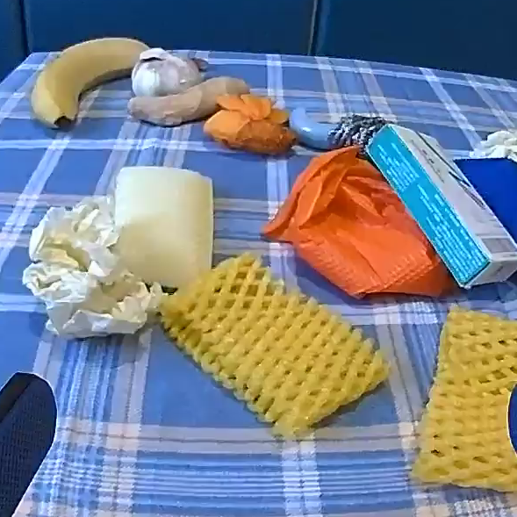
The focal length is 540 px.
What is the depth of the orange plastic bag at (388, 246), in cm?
27.6
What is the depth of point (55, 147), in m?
0.351
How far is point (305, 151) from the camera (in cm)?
37.2
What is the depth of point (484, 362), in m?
0.213
